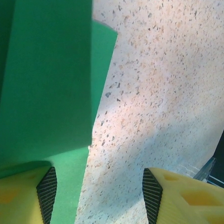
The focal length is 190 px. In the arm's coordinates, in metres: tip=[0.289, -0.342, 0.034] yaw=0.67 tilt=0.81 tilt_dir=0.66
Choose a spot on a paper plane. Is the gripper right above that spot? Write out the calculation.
Paper plane: pixel (42, 80)
Going straight down, the gripper lands at: (74, 156)
Gap right in the image ≈ -0.011 m
Gap up in the image ≈ 0.047 m
Image right, in the arm's axes = (cos(yaw), sin(yaw)) = (cos(0.67), sin(0.67)) = (0.784, 0.621)
Image up, in the arm's axes = (-sin(yaw), cos(yaw)) = (-0.621, 0.784)
Move = gap right · image right + gap up · image up = -0.011 · (0.784, 0.621) + 0.047 · (-0.621, 0.784) = (-0.038, 0.030) m
New position = tip + move = (0.289, -0.342) + (-0.038, 0.030) = (0.251, -0.312) m
Length of the move = √((-0.038)² + 0.030²) = 0.048 m
Lined up (within 0.02 m)? 0.048 ≥ 0.02, so no
